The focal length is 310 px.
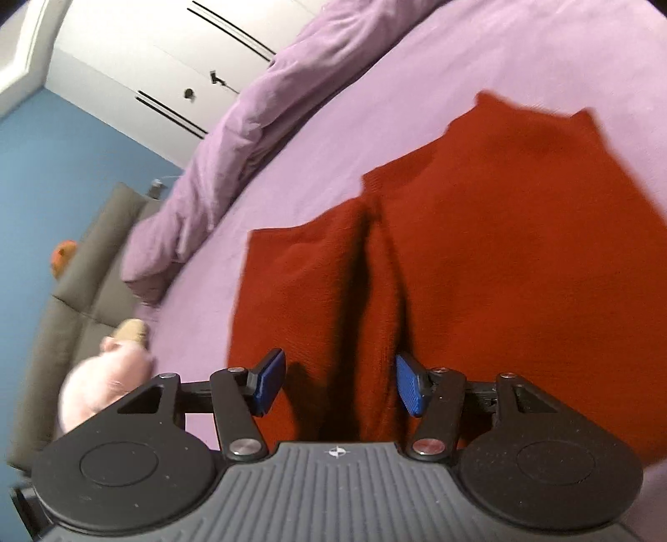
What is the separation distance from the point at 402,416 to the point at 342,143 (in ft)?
1.21

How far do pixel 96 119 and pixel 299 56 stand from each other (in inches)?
88.65

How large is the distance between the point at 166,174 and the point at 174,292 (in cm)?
154.6

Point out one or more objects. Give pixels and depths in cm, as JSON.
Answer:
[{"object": "pale pink soft toy", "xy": [104, 384], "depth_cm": 56.7}, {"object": "grey couch", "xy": [71, 292], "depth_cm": 109.2}, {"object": "red knit garment", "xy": [500, 250], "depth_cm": 12.5}]

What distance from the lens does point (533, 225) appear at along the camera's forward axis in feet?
0.38

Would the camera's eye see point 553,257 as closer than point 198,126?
Yes

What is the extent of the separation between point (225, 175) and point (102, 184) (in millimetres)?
1583

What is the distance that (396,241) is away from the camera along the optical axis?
0.18m

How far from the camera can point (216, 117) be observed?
5.929 feet

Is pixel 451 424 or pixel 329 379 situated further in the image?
pixel 329 379

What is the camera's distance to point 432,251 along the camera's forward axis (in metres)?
0.16

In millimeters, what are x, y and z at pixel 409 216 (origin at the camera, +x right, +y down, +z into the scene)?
(44, -40, 182)

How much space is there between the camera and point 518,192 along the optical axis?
0.13m

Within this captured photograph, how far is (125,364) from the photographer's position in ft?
2.06

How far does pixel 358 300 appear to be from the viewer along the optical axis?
16.2 cm

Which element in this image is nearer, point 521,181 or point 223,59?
point 521,181

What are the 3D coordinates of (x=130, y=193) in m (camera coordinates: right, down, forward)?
(-1.238, -0.531, 1.505)

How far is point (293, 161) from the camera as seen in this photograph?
0.53 meters
